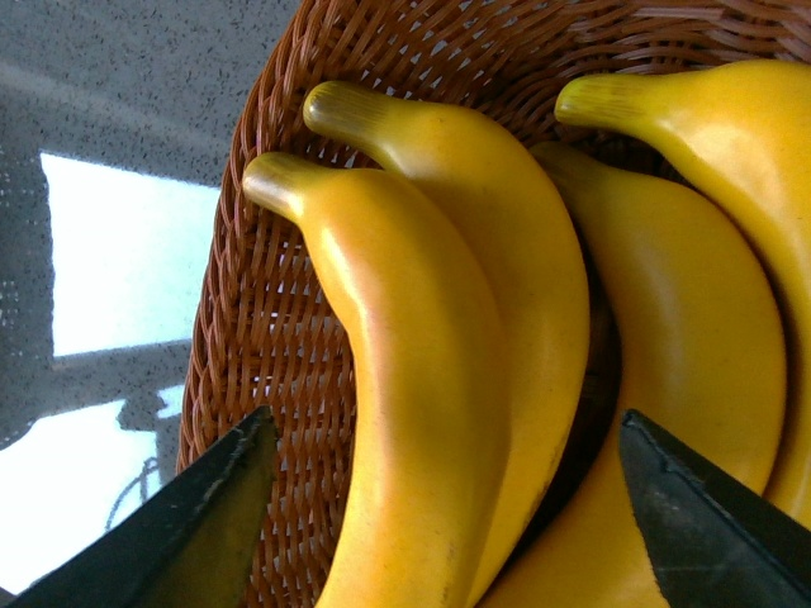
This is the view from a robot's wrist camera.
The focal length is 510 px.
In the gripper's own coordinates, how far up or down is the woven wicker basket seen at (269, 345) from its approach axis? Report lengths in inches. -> down: 1.2in
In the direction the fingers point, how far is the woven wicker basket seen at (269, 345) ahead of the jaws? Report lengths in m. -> 0.074m
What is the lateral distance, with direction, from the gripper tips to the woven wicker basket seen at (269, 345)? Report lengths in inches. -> left: 2.2in
